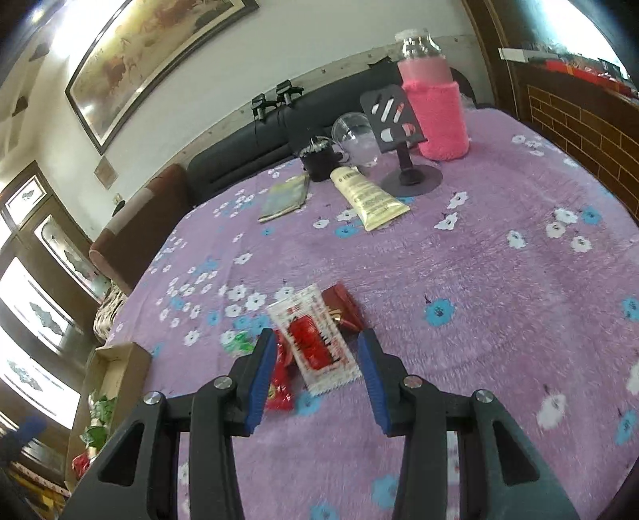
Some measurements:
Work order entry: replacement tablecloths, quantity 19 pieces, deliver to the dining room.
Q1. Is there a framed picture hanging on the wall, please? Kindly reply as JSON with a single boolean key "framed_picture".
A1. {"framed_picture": true}

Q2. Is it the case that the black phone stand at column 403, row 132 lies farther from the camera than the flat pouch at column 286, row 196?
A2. nope

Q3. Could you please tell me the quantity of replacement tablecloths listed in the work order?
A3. 19 pieces

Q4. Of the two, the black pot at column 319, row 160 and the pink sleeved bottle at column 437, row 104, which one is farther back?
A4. It's the black pot.

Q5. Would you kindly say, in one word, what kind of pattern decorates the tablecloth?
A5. Floral

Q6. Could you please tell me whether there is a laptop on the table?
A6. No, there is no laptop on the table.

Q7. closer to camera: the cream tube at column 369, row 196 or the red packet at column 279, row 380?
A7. I'd say the red packet.

